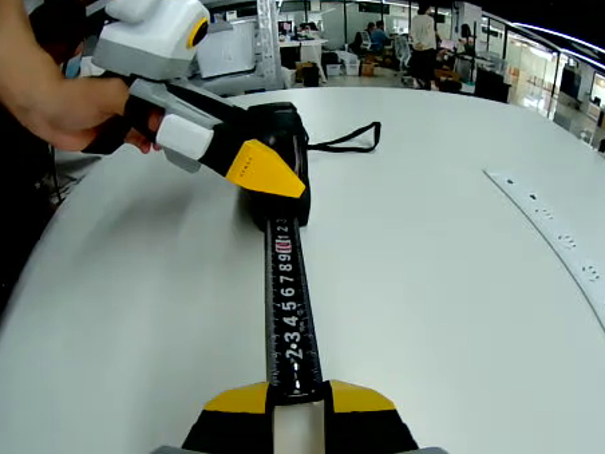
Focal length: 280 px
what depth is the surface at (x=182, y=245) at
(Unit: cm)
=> 20.9
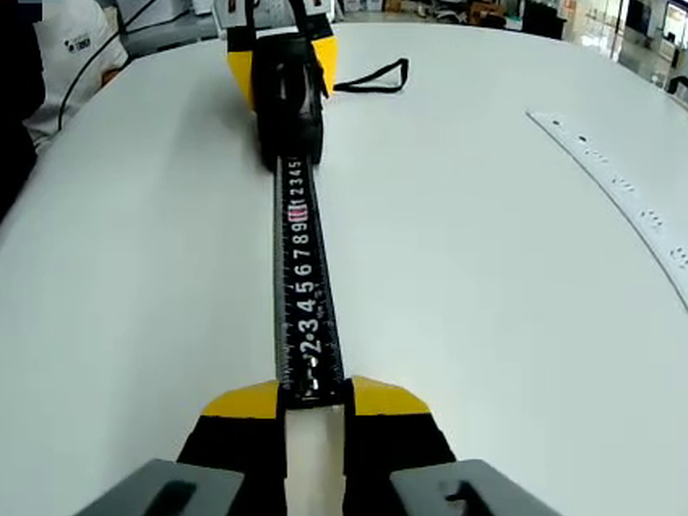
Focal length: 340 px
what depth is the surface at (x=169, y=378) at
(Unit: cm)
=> 13.3
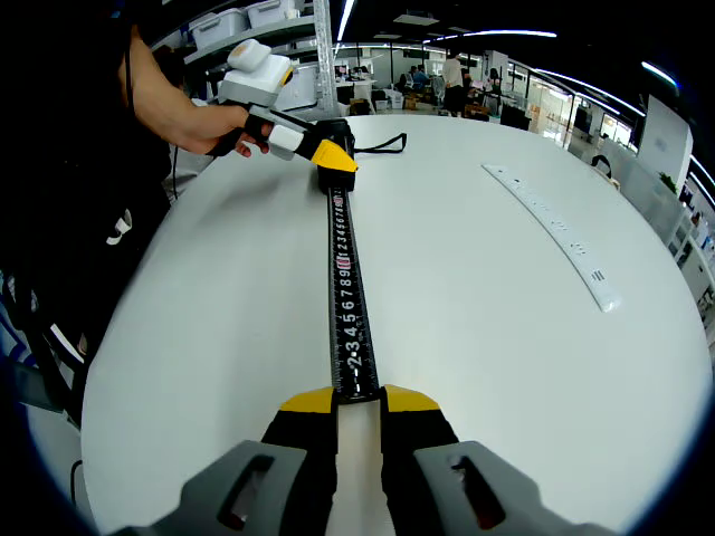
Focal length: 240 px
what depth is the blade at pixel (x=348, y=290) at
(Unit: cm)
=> 16.3
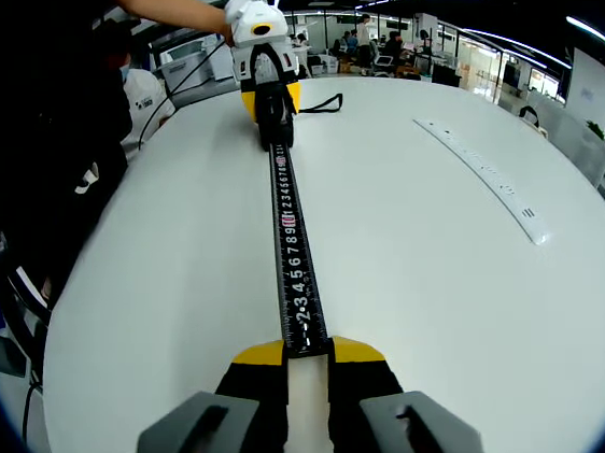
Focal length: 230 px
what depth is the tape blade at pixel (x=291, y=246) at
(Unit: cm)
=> 16.2
